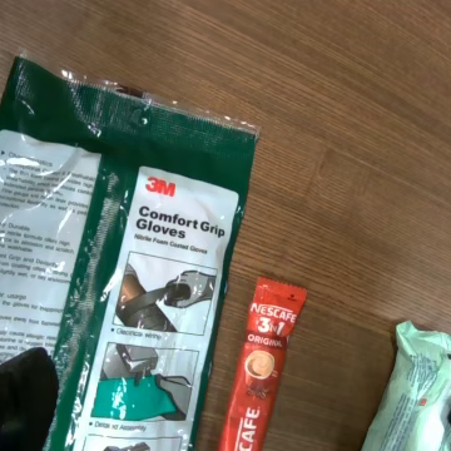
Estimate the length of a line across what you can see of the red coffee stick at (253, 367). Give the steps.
Real size ≈ 2.7 cm
Edges: (239, 363), (280, 375)
Size in the image = √((280 - 239)² + (375 - 363)²) = 43 px
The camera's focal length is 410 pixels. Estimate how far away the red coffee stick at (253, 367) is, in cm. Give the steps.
Depth = focal length · real size / size in the image = 410 · 2.7 / 43 = 25.7 cm
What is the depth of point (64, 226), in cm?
20.5
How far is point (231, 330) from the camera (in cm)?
24.6
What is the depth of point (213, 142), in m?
0.245
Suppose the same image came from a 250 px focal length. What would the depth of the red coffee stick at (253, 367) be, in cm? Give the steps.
Depth = focal length · real size / size in the image = 250 · 2.7 / 43 = 15.7 cm
